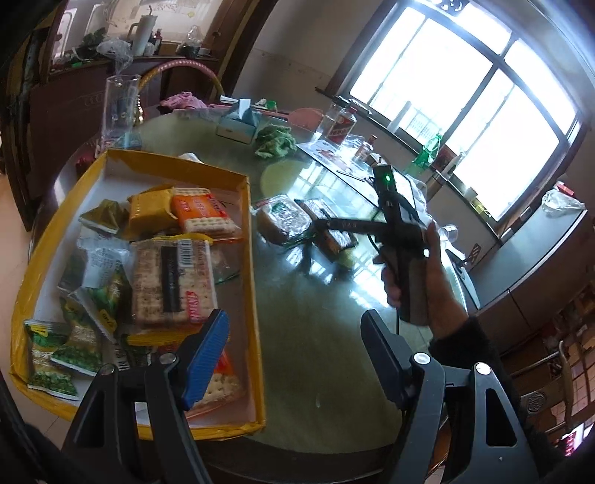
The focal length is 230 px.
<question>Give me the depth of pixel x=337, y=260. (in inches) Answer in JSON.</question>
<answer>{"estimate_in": 15.3}</answer>
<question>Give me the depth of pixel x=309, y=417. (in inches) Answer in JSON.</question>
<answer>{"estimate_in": 8.4}</answer>
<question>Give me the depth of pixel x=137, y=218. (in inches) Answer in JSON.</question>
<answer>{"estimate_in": 7.8}</answer>
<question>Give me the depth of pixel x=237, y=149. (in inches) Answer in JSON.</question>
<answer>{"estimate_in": 17.7}</answer>
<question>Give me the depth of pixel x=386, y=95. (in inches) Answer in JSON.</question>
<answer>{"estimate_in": 53.0}</answer>
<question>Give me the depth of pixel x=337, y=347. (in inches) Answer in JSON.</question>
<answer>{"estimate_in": 11.5}</answer>
